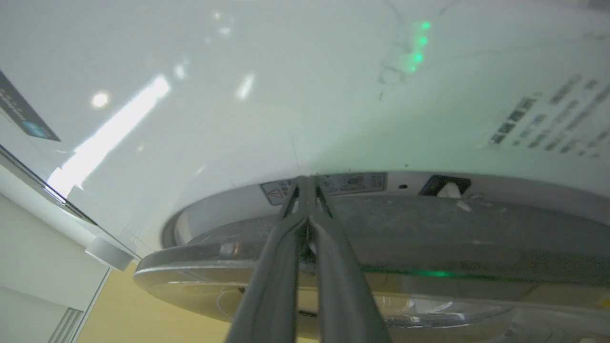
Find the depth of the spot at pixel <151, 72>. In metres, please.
0.084 m

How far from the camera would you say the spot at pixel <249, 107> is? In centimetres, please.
9.0 cm

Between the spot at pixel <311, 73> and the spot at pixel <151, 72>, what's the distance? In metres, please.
0.059 m

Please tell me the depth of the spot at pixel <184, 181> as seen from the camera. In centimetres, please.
13.9 cm

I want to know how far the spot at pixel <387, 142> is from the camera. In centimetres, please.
9.4 cm

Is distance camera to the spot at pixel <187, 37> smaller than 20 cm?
Yes

